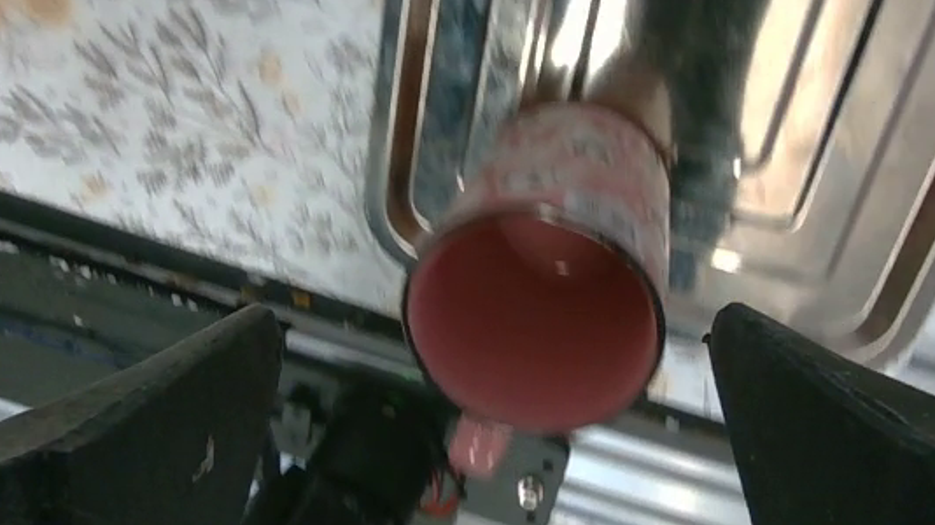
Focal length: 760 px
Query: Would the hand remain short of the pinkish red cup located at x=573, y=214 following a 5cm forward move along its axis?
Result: Yes.
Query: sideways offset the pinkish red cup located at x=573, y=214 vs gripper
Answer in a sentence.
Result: Taken left-right from the claw, the pinkish red cup located at x=573, y=214 is located 0.02m to the right.
